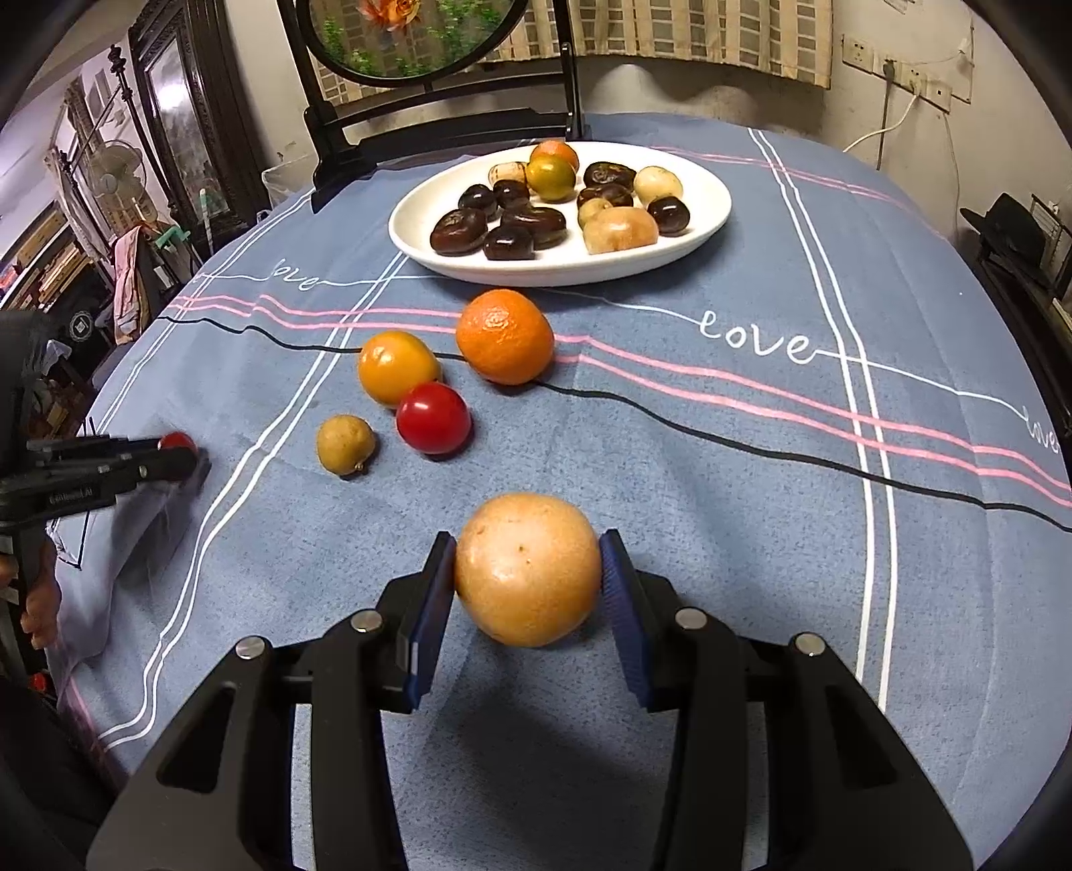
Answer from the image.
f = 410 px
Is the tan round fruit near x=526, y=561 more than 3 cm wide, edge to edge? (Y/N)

Y.

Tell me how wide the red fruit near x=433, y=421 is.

3.2 cm.

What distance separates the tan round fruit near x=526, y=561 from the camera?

10.4 cm.

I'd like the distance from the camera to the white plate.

19.2 cm.

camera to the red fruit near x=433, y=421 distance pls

16.6 cm.

